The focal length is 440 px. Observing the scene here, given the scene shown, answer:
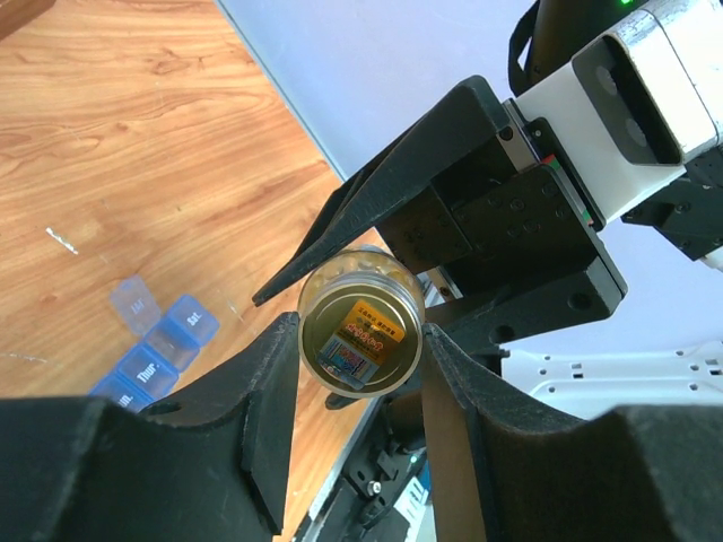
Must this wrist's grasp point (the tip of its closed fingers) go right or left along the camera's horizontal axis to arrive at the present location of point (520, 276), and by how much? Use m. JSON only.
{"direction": "right", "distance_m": 0.065}

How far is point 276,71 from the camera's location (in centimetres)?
69.9

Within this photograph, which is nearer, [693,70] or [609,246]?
[693,70]

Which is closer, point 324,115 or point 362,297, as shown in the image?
point 362,297

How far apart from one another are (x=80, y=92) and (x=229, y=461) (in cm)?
44.5

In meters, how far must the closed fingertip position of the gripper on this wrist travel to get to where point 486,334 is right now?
0.057

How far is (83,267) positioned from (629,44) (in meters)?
0.356

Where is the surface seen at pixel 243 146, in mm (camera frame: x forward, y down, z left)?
(515, -151, 146)

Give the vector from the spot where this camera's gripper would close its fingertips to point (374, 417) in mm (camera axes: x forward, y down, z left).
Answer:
(329, 136, -7)

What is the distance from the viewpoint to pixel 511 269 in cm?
18.9

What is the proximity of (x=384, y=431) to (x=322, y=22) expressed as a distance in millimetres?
570

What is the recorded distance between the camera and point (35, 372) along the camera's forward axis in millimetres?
278

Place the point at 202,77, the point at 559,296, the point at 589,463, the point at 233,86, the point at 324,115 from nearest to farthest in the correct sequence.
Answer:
the point at 589,463 → the point at 559,296 → the point at 202,77 → the point at 233,86 → the point at 324,115

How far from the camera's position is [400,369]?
13.9 centimetres

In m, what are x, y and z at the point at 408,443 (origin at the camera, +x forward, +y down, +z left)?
(0.466, 0.178, -0.042)

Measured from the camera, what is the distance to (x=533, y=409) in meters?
0.077

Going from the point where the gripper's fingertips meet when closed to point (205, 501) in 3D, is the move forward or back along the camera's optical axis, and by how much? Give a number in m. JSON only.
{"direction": "back", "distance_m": 0.093}

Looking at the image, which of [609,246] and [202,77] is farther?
[609,246]

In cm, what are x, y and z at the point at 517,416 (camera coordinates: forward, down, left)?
(7.3, 2.3, -2.5)

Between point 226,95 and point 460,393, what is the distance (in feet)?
1.766

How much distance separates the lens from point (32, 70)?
1.176 ft

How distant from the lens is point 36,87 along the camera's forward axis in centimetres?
35.5

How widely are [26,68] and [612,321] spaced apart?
77.3 centimetres

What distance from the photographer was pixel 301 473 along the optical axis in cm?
10.7

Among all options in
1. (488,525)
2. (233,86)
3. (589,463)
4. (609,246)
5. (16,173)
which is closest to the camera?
(589,463)

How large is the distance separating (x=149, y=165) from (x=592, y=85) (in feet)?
1.258

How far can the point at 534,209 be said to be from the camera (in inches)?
6.60
